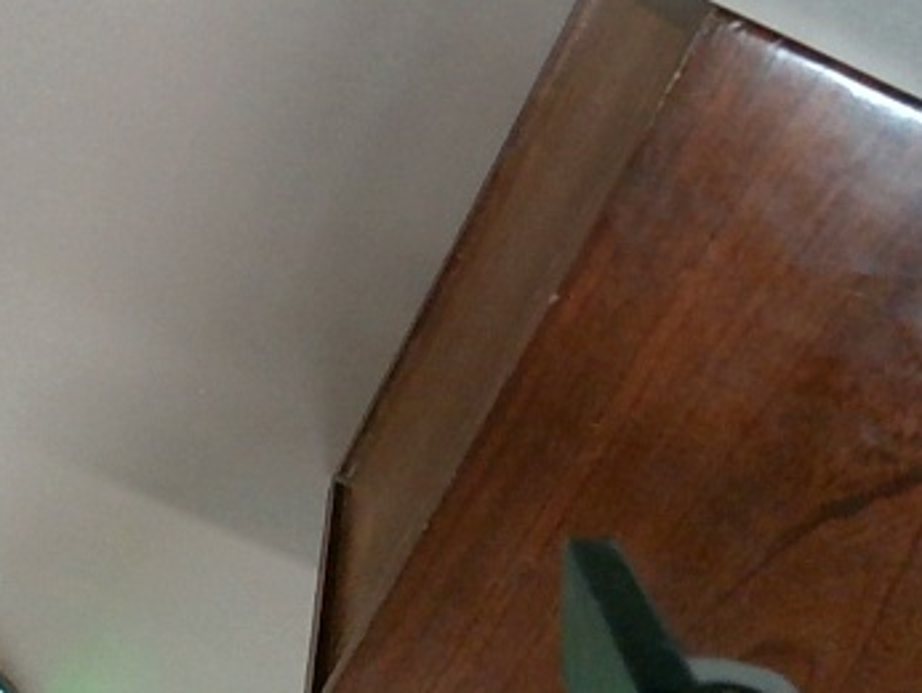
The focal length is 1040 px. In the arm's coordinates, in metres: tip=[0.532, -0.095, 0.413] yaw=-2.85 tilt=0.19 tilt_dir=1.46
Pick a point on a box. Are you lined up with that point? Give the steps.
Box: pixel (792, 433)
Going straight down, the gripper lands at: (359, 117)
Gap right in the picture ≈ 0.165 m
Gap up in the picture ≈ -0.079 m
Picture right, in the arm's axes = (cos(yaw), sin(yaw)) = (cos(-2.85), sin(-2.85)) = (-0.958, -0.287)
Picture up, in the arm's axes = (-sin(yaw), cos(yaw)) = (0.287, -0.958)
Move = gap right · picture right + gap up · picture up = 0.165 · (-0.958, -0.287) + (-0.079) · (0.287, -0.958) = (-0.181, 0.028) m
Goal = tip + move = (0.532, -0.095) + (-0.181, 0.028) = (0.351, -0.067) m
Length of the move = √((-0.181)² + 0.028²) = 0.183 m
Lined up (within 0.02 m)? 0.183 ≥ 0.02, so no
